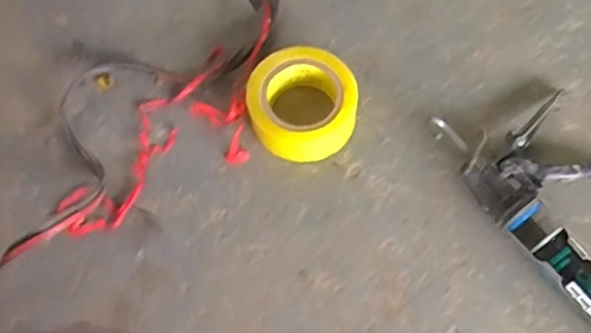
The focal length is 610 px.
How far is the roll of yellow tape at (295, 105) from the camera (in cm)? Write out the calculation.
Edge pixels: (302, 45), (302, 164)
Actual span: about 12.9 cm
Span in pixels = 164 - 45 = 119 px
Distance = focal length * actual span / span in pixels = 610 * 12.9 / 119 = 66.1 cm
